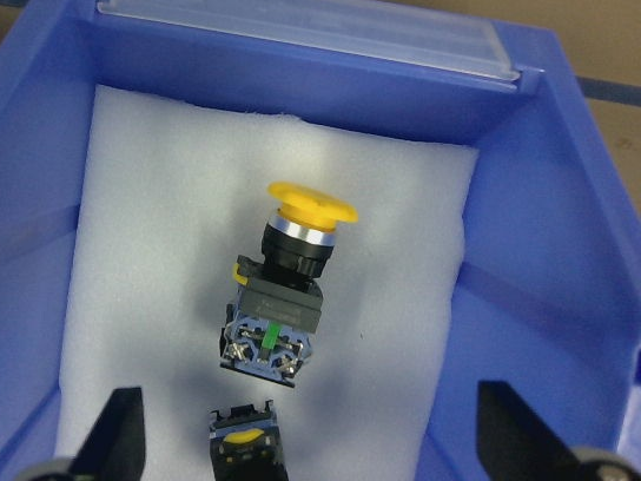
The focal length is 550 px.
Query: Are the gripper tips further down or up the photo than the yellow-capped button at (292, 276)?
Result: down
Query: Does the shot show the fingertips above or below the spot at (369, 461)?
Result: above
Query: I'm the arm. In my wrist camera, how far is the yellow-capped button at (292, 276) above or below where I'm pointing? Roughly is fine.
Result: up: 0.02 meters
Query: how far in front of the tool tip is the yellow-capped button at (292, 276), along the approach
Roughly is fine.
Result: 0.06 meters
